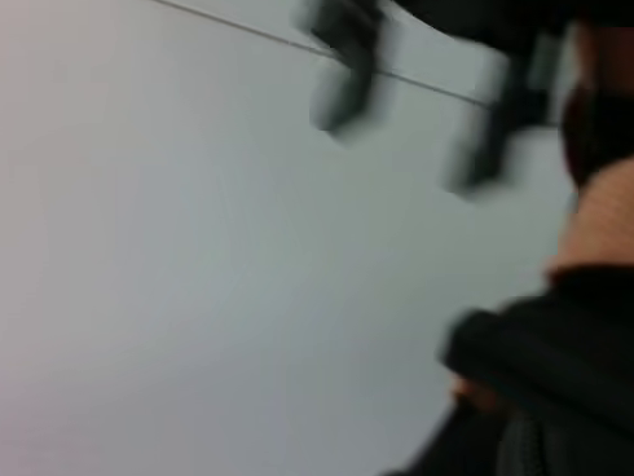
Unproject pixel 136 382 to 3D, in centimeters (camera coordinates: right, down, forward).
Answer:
(-11.6, 9.3, 51.5)

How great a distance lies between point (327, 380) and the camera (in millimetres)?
504

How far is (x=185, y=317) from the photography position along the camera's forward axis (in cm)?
52.5

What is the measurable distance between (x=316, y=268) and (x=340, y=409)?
94mm

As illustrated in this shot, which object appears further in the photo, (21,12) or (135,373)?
(21,12)

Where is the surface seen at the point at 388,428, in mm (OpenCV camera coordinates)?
(45, 119, 492)

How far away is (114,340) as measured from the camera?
1.720 ft

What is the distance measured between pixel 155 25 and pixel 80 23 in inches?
2.26

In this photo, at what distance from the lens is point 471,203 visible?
0.54 meters

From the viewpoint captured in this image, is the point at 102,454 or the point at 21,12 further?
the point at 21,12

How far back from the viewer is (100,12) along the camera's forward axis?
609 mm

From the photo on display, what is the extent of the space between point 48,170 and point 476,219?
0.30m

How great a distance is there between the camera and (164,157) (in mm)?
563

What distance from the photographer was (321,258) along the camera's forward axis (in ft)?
1.74

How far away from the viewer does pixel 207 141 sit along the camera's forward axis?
56.5 cm

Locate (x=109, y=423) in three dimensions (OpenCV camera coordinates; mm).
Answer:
(-132, 118, 509)

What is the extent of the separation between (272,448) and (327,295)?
0.338 feet

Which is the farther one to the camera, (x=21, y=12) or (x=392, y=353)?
(x=21, y=12)

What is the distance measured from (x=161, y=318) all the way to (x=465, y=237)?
0.21 meters

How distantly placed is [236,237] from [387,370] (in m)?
0.14

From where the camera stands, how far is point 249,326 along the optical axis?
0.52 m
